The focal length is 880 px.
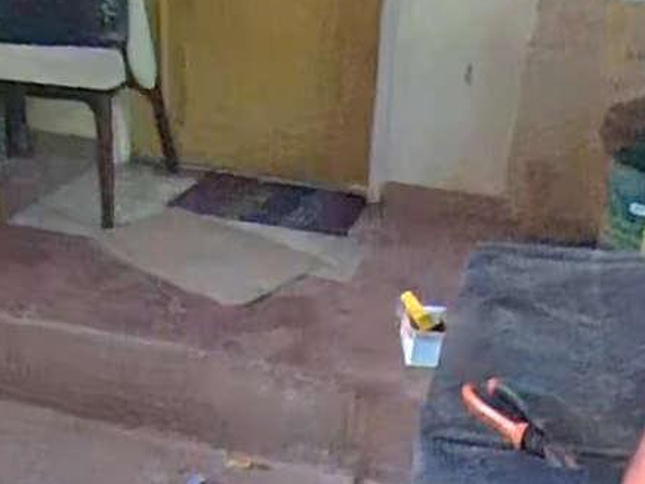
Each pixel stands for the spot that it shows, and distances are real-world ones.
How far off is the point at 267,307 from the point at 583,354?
1.18 meters

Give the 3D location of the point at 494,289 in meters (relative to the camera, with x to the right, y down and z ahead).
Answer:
(0.241, 0.067, 1.222)

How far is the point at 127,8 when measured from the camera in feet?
9.12

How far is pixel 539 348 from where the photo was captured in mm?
1079

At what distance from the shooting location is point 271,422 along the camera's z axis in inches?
75.05

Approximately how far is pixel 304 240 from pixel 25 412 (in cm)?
87.2

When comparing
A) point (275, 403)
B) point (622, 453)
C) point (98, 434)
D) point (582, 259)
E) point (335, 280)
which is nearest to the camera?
point (622, 453)

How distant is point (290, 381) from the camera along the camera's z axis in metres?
1.92

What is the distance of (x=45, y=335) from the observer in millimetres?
2181

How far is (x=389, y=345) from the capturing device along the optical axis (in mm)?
1998

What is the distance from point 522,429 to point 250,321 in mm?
1267

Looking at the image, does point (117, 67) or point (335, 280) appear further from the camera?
point (117, 67)

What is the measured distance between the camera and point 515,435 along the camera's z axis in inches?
35.28

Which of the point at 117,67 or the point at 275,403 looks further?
the point at 117,67

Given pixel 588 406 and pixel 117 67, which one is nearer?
pixel 588 406

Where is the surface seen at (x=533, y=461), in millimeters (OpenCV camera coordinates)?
(215, 223, 880)

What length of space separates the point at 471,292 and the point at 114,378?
1.16 m

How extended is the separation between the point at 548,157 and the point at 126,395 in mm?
1456

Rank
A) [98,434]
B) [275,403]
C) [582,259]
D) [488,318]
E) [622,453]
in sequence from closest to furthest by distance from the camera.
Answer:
[622,453], [488,318], [582,259], [275,403], [98,434]

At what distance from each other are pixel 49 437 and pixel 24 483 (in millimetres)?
119

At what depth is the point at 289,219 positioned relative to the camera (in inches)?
106.11

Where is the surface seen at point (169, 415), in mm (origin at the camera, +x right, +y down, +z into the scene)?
(-372, 423, 2130)

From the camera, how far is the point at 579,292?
1.21 meters
